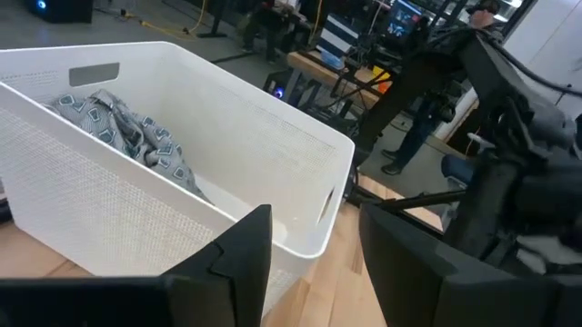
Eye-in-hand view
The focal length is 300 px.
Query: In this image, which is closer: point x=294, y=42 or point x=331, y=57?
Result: point x=331, y=57
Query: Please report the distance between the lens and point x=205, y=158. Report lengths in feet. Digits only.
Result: 1.9
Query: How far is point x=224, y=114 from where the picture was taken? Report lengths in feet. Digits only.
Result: 1.7
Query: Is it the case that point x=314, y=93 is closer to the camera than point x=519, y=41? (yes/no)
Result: yes
